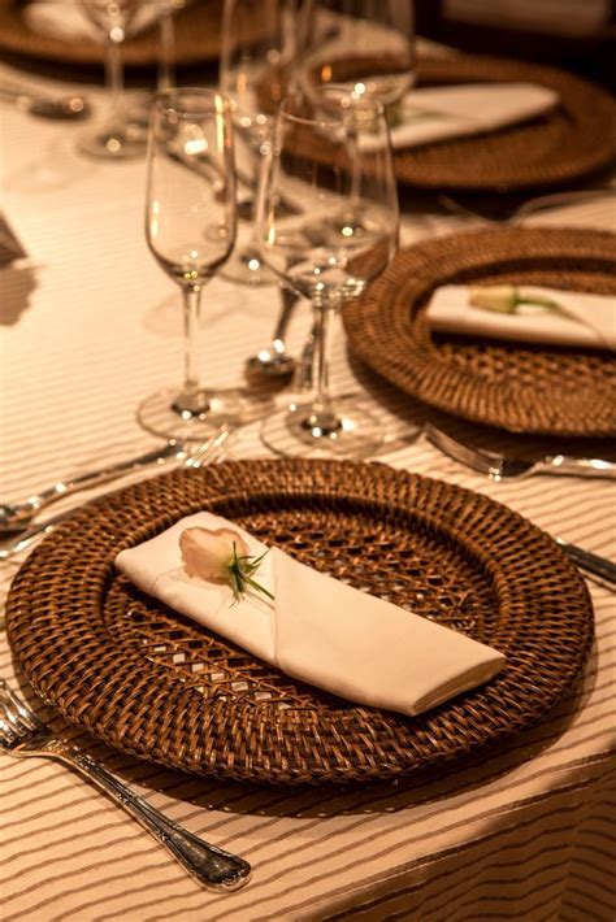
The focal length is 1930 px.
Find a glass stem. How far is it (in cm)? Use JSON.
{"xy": [191, 339], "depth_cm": 110.1}
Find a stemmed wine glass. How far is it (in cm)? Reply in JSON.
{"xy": [326, 244], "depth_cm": 108.8}
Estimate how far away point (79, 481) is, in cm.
105.4
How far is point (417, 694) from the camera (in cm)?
85.5
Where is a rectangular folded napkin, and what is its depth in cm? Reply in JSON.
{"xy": [316, 626], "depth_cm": 90.0}
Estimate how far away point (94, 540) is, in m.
0.958
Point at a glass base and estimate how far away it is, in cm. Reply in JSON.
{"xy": [199, 412], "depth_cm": 112.2}
